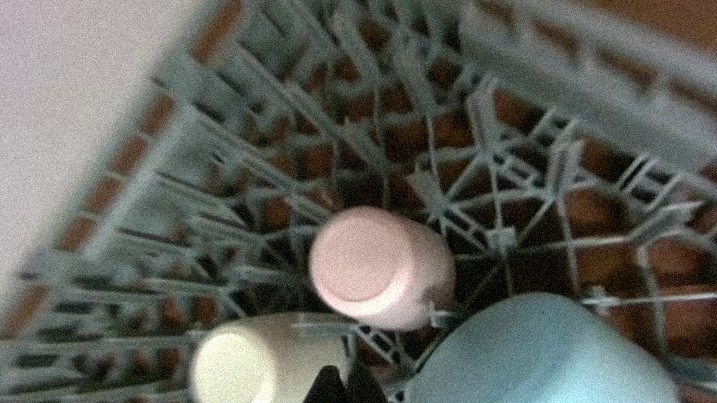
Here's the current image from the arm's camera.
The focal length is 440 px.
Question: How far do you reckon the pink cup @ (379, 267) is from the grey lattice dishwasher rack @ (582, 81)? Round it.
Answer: 16 cm.

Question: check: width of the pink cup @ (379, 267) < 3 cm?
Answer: No.

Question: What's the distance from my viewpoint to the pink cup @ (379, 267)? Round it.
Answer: 22 cm.

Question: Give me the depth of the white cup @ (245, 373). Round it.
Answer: 24 cm.

